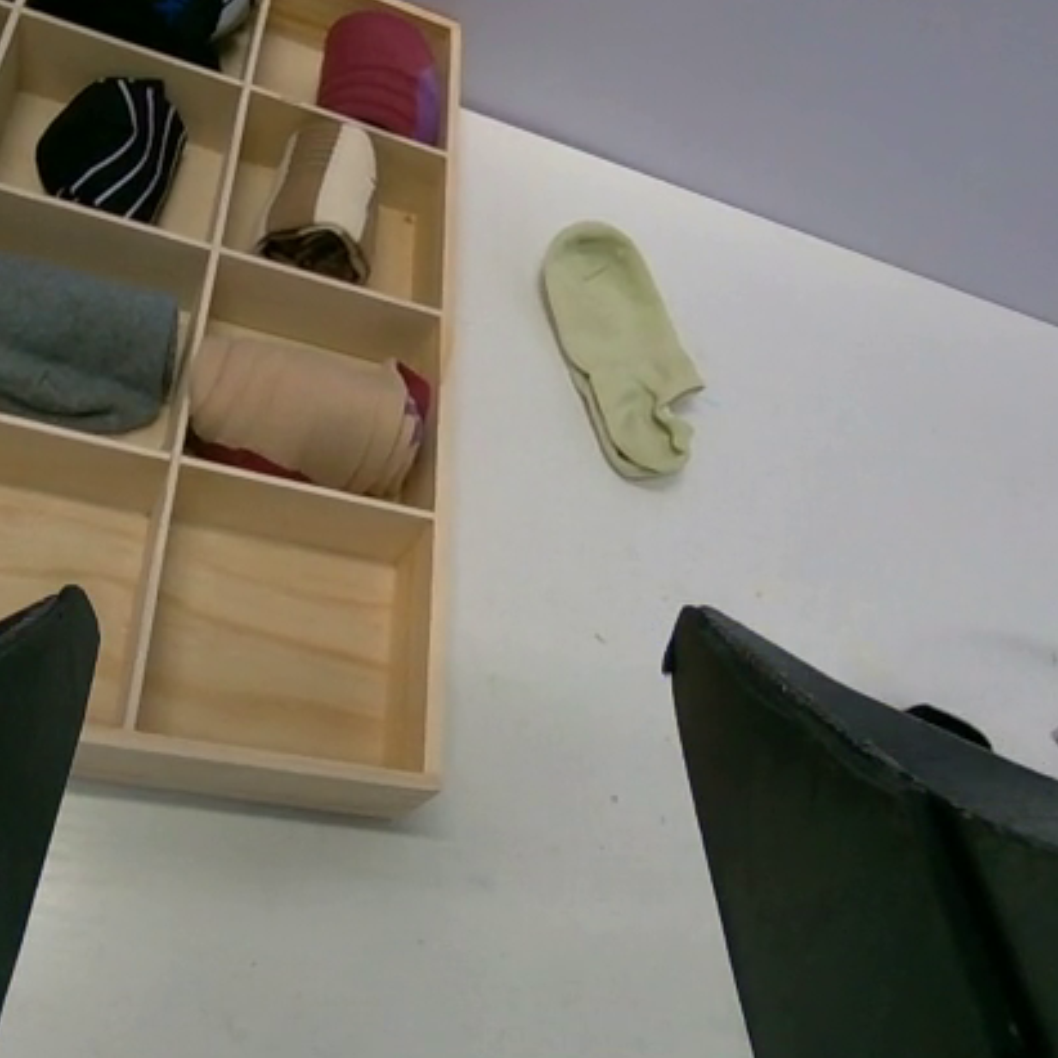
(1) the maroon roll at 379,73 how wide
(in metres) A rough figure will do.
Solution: Approximately 0.07 metres.
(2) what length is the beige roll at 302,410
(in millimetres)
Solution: I'd guess 98 millimetres.
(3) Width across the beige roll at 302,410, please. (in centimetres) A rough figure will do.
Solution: The beige roll at 302,410: about 5 centimetres.
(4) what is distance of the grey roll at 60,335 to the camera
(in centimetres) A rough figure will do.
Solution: Close to 41 centimetres.
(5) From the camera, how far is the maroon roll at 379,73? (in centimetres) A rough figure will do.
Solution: I'd say 53 centimetres.
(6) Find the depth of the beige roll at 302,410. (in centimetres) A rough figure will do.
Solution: That's 41 centimetres.
